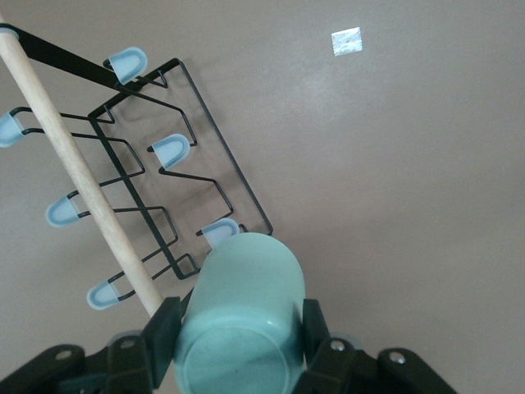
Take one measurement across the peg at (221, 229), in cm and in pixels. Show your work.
Physical span ≈ 2.8 cm
Edges: (206, 239), (236, 221)
Apparent span = √((236 − 206)² + (239 − 221)²) = 35 px
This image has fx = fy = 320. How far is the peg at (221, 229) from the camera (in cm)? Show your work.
Depth = focal length × physical span / apparent span = 320 × 2.8 / 35 = 25.6 cm
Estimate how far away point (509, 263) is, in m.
0.350
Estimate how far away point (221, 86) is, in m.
0.362
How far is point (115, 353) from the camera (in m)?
0.109
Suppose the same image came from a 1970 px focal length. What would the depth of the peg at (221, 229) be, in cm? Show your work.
Depth = focal length × physical span / apparent span = 1970 × 2.8 / 35 = 157.6 cm
